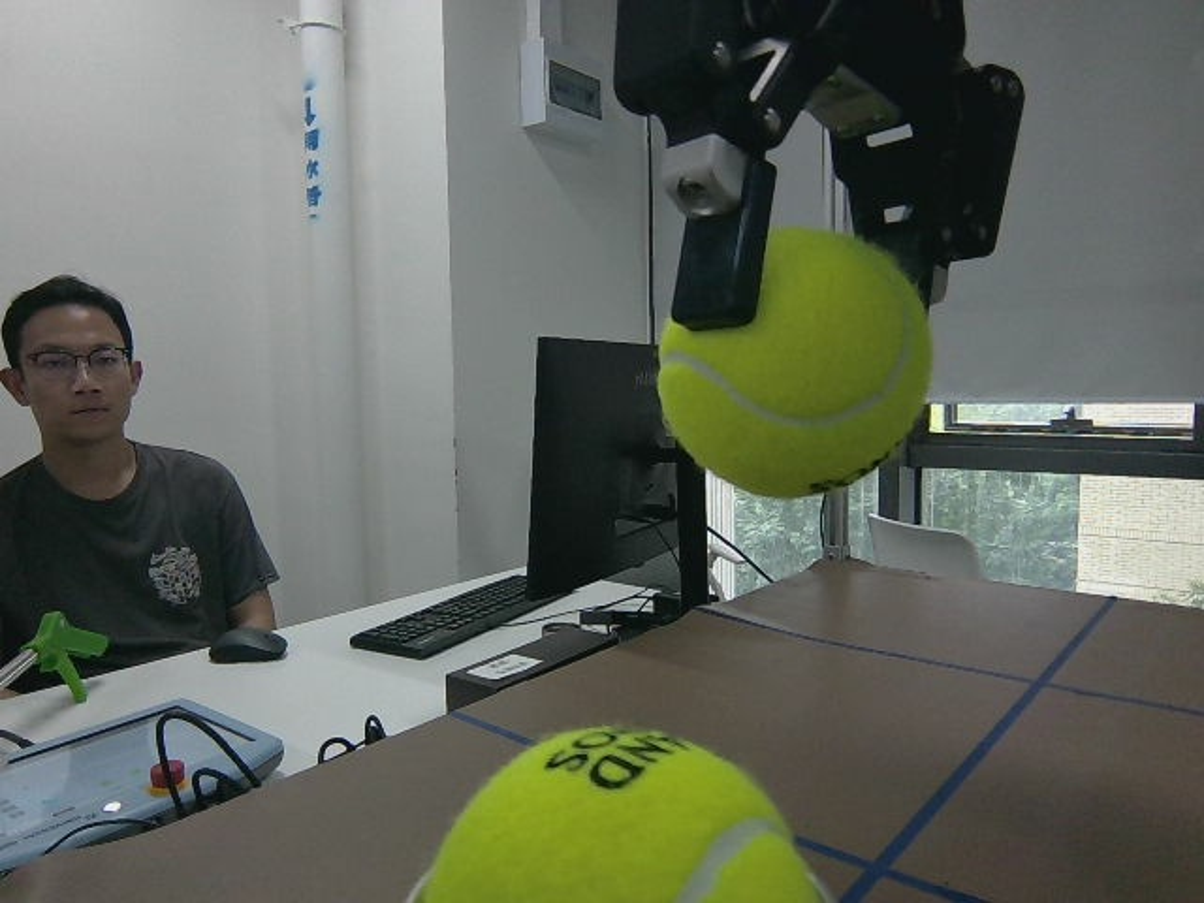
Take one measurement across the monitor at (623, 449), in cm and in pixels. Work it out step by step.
Actual size ≈ 31.6 cm
Edges: (618, 573), (628, 344)
Size in pixels = sqrt((628 - 618)^2 + (573 - 344)^2) = 229 px
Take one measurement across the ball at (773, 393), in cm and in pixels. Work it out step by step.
Actual size ≈ 6.7 cm
Edges: (696, 461), (906, 278)
Size in pixels = sqrt((906 - 696)^2 + (461 - 278)^2) = 279 px
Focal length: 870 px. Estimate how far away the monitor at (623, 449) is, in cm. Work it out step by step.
Depth = focal length * actual size / size in pixels = 870 * 31.6 / 229 = 120.1 cm
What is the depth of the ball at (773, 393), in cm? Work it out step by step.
Depth = focal length * actual size / size in pixels = 870 * 6.7 / 279 = 20.9 cm
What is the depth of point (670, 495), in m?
1.32
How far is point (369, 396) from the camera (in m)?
2.62
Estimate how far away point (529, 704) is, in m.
0.81
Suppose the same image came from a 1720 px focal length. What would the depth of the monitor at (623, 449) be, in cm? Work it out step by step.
Depth = focal length * actual size / size in pixels = 1720 * 31.6 / 229 = 237.3 cm
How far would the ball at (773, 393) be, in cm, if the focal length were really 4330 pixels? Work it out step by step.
Depth = focal length * actual size / size in pixels = 4330 * 6.7 / 279 = 104.0 cm
